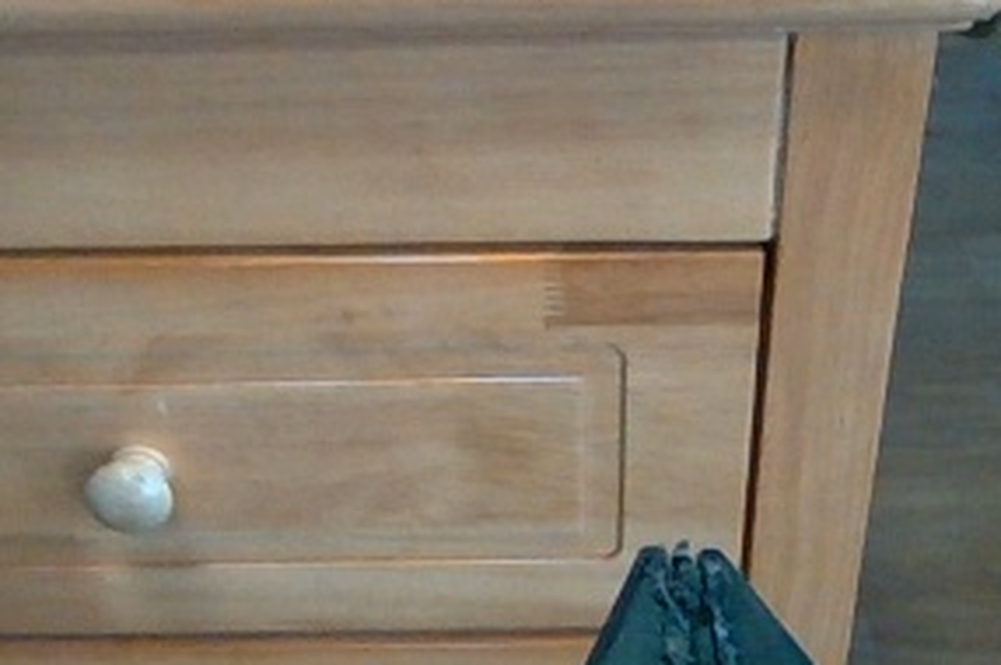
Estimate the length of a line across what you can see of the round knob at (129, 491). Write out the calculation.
Physical size ≈ 2.6 cm
Opposite edges: (129, 446), (129, 533)
Size in the image = 533 - 446 = 87 px
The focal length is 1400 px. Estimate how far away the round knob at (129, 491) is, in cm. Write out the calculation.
Distance = focal length · physical size / size in the image = 1400 · 2.6 / 87 = 41.8 cm
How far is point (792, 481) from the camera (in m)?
0.429
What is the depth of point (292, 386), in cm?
41.0
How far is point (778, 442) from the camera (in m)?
0.422
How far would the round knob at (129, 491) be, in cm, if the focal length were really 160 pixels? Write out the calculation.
Distance = focal length · physical size / size in the image = 160 · 2.6 / 87 = 4.8 cm
